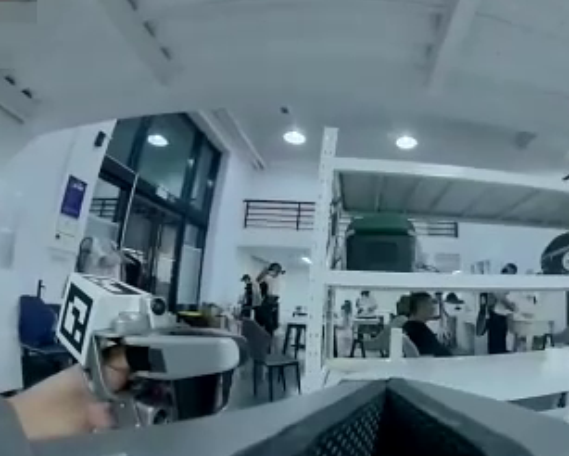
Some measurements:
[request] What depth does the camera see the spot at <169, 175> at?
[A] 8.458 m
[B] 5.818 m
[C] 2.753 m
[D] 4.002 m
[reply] B
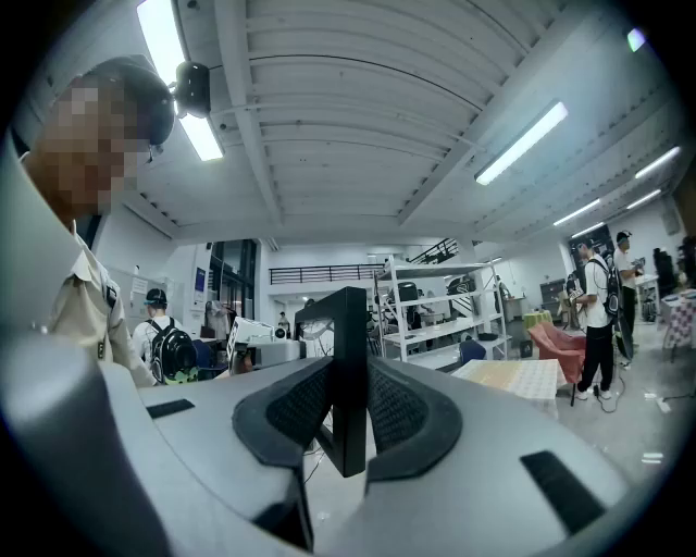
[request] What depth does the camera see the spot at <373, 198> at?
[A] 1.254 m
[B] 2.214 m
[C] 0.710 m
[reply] B
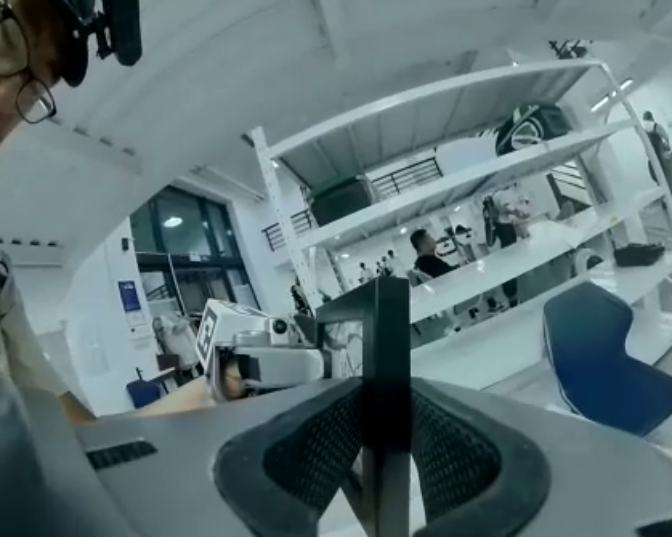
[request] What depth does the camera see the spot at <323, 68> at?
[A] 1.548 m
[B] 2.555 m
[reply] A
